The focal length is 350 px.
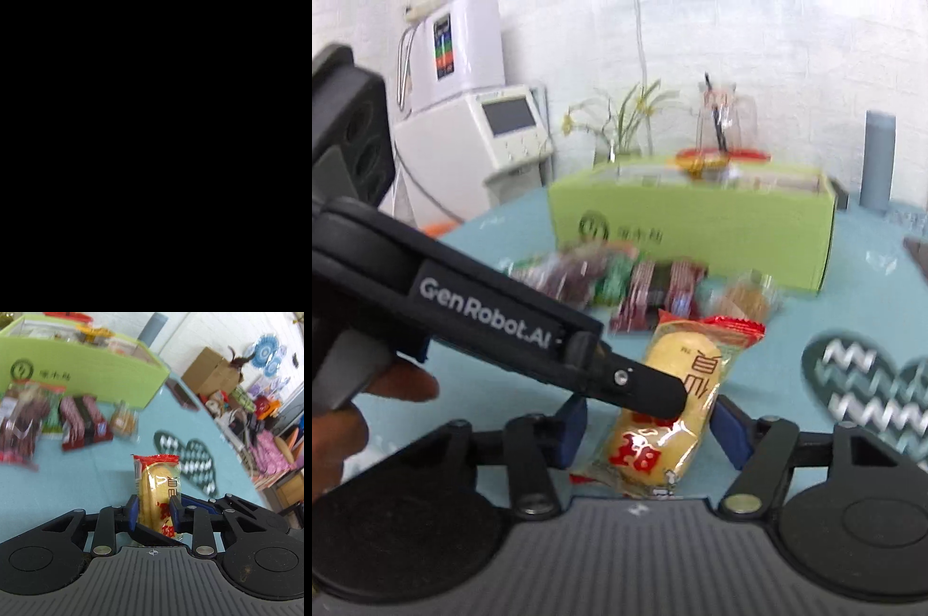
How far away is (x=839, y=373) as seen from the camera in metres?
0.202

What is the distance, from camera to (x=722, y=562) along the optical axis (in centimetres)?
4.1

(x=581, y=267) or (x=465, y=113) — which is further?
(x=465, y=113)

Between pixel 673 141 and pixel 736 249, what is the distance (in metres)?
0.574

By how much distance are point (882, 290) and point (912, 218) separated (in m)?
0.362

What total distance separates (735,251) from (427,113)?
89.6 cm

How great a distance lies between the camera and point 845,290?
0.286 metres

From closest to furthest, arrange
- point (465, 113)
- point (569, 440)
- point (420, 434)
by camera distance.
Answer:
1. point (569, 440)
2. point (420, 434)
3. point (465, 113)

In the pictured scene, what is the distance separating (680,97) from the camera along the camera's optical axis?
695mm

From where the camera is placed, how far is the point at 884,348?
8.41 inches

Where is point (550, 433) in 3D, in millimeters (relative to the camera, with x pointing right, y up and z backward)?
(-20, -36, -97)

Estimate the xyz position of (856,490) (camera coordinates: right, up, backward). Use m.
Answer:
(0.044, -0.035, -0.049)

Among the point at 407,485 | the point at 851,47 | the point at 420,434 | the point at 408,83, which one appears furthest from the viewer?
the point at 408,83

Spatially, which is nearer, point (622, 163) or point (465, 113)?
point (622, 163)

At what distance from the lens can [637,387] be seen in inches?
4.29

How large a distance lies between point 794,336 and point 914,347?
0.356 feet

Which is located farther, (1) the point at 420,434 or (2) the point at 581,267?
(2) the point at 581,267

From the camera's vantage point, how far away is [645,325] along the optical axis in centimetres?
26.6

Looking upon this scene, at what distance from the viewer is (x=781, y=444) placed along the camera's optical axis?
0.248ft

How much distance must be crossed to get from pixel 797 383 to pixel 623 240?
0.705ft

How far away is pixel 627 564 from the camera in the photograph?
0.042 meters

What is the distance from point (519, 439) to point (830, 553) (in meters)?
0.073

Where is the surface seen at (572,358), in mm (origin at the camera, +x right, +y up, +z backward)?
(-12, -12, -85)
